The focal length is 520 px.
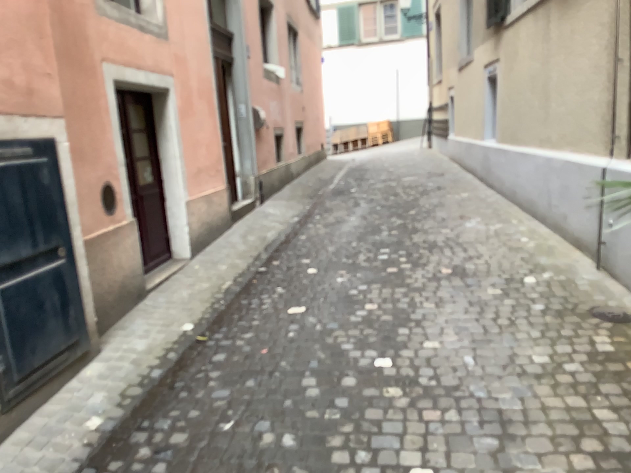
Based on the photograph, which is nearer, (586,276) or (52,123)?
(52,123)

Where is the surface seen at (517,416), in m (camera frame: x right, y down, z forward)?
(0.94, 0.82, 2.37)

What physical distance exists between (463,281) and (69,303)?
2.81 m

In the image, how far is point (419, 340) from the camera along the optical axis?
3.19m

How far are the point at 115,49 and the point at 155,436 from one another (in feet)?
9.33

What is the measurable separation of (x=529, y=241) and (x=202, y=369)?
11.2 ft

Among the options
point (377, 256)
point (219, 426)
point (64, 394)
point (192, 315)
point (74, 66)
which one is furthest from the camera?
point (377, 256)

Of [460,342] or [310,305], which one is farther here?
[310,305]

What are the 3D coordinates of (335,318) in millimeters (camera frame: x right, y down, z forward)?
(175, 565, 3627)

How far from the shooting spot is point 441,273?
430 centimetres

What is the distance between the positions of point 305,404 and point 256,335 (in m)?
0.93

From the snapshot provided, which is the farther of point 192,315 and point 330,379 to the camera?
point 192,315

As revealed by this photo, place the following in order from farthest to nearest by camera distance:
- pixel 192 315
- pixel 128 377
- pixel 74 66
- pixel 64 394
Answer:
1. pixel 192 315
2. pixel 74 66
3. pixel 128 377
4. pixel 64 394

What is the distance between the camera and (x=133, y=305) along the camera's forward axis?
403 cm

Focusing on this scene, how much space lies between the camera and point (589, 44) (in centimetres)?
420

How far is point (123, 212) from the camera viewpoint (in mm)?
3959

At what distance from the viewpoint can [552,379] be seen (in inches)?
104

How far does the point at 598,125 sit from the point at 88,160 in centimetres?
375

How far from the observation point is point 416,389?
2.66 metres

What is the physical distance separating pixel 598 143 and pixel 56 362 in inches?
160

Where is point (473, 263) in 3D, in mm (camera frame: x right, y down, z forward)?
(1395, 230, 4453)

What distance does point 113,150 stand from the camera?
378 centimetres

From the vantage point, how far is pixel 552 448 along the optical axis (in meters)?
2.14
